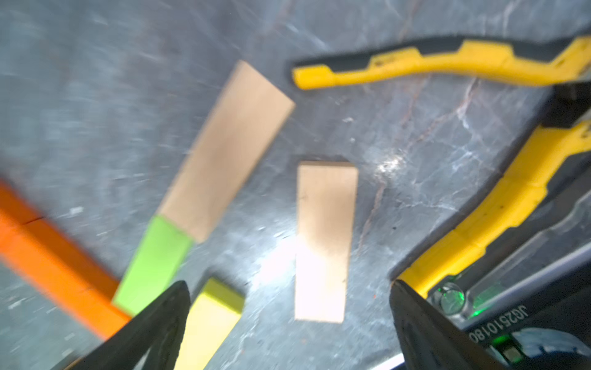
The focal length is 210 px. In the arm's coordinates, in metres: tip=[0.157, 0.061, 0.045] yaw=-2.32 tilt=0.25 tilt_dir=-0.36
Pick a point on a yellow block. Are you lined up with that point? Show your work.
Yellow block: pixel (216, 310)
Going straight down, the gripper lands at: (296, 262)
Gap right in the picture ~ -0.051 m
Gap up in the picture ~ -0.036 m
Picture right, in the arm's axes = (cos(yaw), sin(yaw)) = (cos(-2.32), sin(-2.32)) = (-0.681, -0.732)
Picture up, in the arm's axes = (-sin(yaw), cos(yaw)) = (0.732, -0.681)
Move = gap right * picture right + gap up * picture up = -0.051 * (-0.681, -0.732) + (-0.036) * (0.732, -0.681) = (0.008, 0.062) m
New position = tip + move = (0.157, 0.061) + (0.008, 0.062) = (0.165, 0.123) m
Length of the move = sqrt(0.008**2 + 0.062**2) = 0.063 m
Lined up (within 0.02 m)? 0.063 >= 0.02, so no
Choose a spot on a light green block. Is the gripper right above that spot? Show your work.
Light green block: pixel (165, 244)
Going straight down, the gripper lands at: (296, 262)
Gap right in the picture ~ -0.078 m
Gap up in the picture ~ 0.006 m
Picture right, in the arm's axes = (cos(yaw), sin(yaw)) = (cos(-2.32), sin(-2.32)) = (-0.681, -0.732)
Picture up, in the arm's axes = (-sin(yaw), cos(yaw)) = (0.732, -0.681)
Move = gap right * picture right + gap up * picture up = -0.078 * (-0.681, -0.732) + 0.006 * (0.732, -0.681) = (0.058, 0.053) m
New position = tip + move = (0.157, 0.061) + (0.058, 0.053) = (0.215, 0.114) m
Length of the move = sqrt(0.058**2 + 0.053**2) = 0.079 m
Lined up (within 0.02 m)? 0.079 >= 0.02, so no
